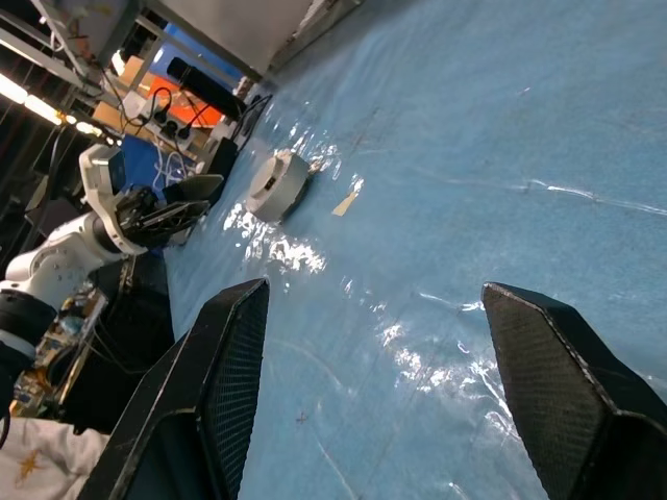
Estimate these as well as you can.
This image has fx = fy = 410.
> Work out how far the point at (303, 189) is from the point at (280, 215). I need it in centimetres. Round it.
Close to 4 cm.
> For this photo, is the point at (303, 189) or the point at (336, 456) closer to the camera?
Pretty sure it's the point at (336, 456).
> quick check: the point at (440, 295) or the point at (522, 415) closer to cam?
The point at (522, 415) is in front.
